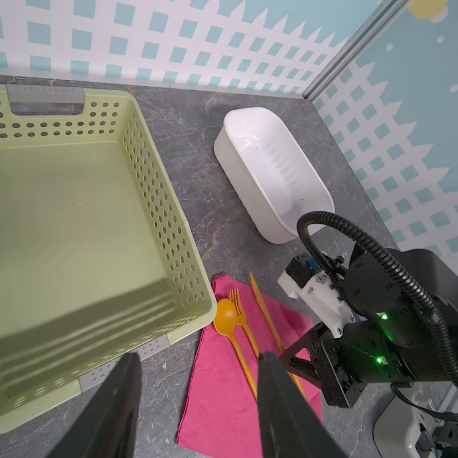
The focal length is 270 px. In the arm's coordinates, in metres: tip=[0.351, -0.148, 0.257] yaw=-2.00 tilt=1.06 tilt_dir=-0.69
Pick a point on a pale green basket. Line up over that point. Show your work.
Pale green basket: at (79, 276)
Where the gripper would land: (97, 382)
Error right in the picture ≈ -0.039 m
Error up in the picture ≈ 0.102 m
Picture right, in the arm's axes = (cos(yaw), sin(yaw)) = (cos(-2.00), sin(-2.00)) = (-0.416, -0.909)
Picture up, in the arm's axes = (-sin(yaw), cos(yaw)) = (0.909, -0.416)
Move = error right × picture right + error up × picture up = -0.039 × (-0.416, -0.909) + 0.102 × (0.909, -0.416) = (0.109, -0.007) m
New position = tip + move = (0.351, -0.148) + (0.109, -0.007) = (0.460, -0.155) m
Distance to move = √(0.109² + (-0.007)²) = 0.109 m
Already lined up (within 0.02 m)? 0.109 ≥ 0.02, so no
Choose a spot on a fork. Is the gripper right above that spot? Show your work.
Fork: at (234, 296)
Where the gripper would land: (97, 382)
Error right in the picture ≈ 0.172 m
Error up in the picture ≈ 0.101 m
Picture right, in the arm's axes = (cos(yaw), sin(yaw)) = (cos(-2.00), sin(-2.00)) = (-0.416, -0.909)
Picture up, in the arm's axes = (-sin(yaw), cos(yaw)) = (0.909, -0.416)
Move = error right × picture right + error up × picture up = 0.172 × (-0.416, -0.909) + 0.101 × (0.909, -0.416) = (0.020, -0.198) m
New position = tip + move = (0.351, -0.148) + (0.020, -0.198) = (0.371, -0.346) m
Distance to move = √(0.020² + (-0.198)²) = 0.199 m
Lined up (within 0.02 m)? 0.199 ≥ 0.02, so no
